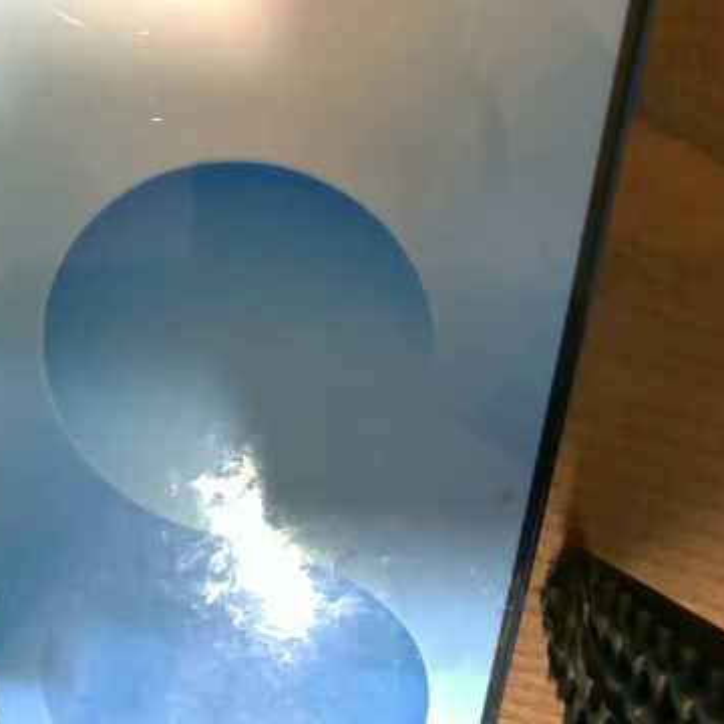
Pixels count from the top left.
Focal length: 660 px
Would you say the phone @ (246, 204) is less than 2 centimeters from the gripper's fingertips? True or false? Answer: False
